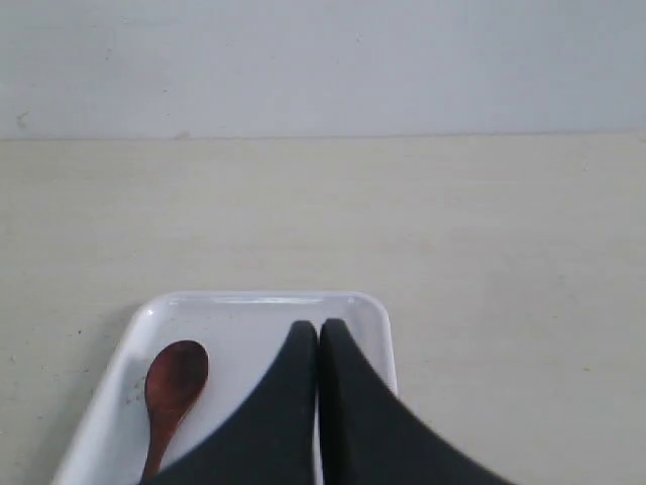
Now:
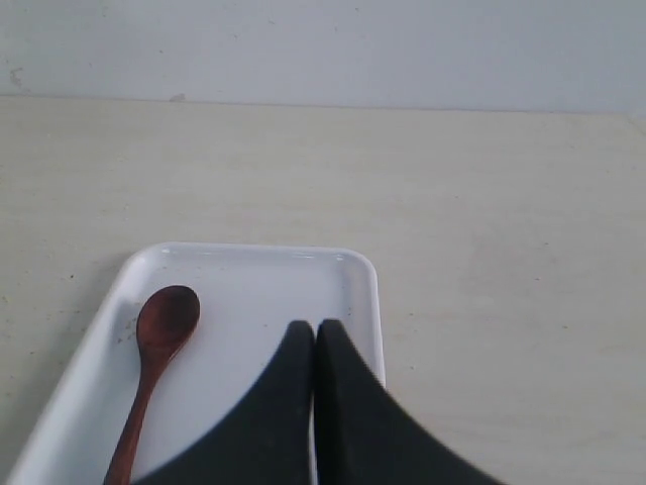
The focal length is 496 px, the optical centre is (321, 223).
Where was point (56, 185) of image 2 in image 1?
[62, 233]
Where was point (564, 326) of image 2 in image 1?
[585, 370]
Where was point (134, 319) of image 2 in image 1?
[143, 378]
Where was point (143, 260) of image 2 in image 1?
[151, 312]
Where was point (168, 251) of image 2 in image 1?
[175, 302]
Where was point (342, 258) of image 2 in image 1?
[353, 300]
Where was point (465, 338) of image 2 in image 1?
[484, 387]
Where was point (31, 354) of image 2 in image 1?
[39, 418]
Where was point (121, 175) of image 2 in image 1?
[127, 220]
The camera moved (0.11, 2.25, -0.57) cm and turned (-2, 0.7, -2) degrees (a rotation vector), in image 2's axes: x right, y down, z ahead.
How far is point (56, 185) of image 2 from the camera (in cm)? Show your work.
Same point in image 1: (62, 233)
Lens distortion: small
Corrected for the turn = (62, 233) rotated by (2, -0.7, 2) degrees = (54, 206)
Disparity in y = 206 − 185 = 21 px
Pixels from centre = 206 − 223 = -17 px
Depth = (focal length × move down − pixels from centre × move ahead) ÷ disparity = (496 × 2.25 − (-17) × (-0.57)) ÷ 21 = (1116 − 9.69) ÷ 21 = 1106.31 ÷ 21 = 52.7 cm
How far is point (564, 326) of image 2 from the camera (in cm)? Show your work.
Same point in image 1: (585, 370)
Lens distortion: small
Corrected for the turn = (585, 370) rotated by (2, -0.7, 2) degrees = (570, 359)
Disparity in y = 359 − 326 = 33 px
Pixels from centre = 359 − 223 = 136 px
Depth = (focal length × move down − pixels from centre × move ahead) ÷ disparity = (496 × 2.25 − 136 × (-0.57)) ÷ 33 = (1116 − (-77.52)) ÷ 33 = 1193.52 ÷ 33 = 36.2 cm
